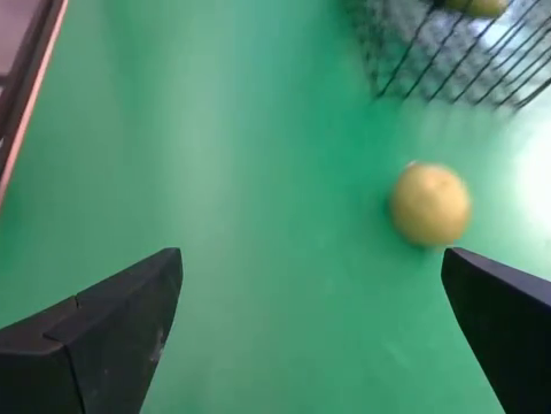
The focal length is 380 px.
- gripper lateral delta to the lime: right 80 mm
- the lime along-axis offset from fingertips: 131 mm
